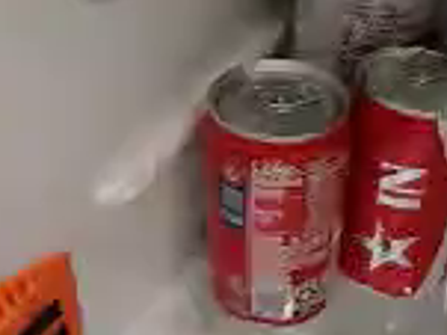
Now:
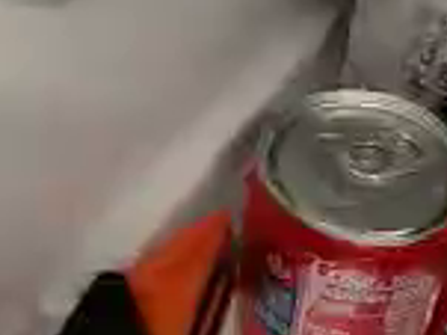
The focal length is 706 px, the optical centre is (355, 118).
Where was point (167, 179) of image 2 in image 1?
[170, 125]
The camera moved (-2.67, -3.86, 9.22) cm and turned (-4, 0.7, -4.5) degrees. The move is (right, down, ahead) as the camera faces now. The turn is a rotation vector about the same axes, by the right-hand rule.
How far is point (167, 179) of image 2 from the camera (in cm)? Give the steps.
In image 1: (170, 125)
Lens distortion: small
Corrected for the turn = (170, 125) rotated by (4, -0.7, 4.5) degrees = (162, 61)
Shift in y = 61 - 179 = -118 px
Pixels from centre = 61 - 118 = -57 px
Depth = (focal length * move down - pixels from centre * move ahead) / shift = (706 * (-3.86) - (-57) * 9.22) / (-118) = (-2725.16 - (-525.54)) / (-118) = -2199.62 / (-118) = 18.6 cm
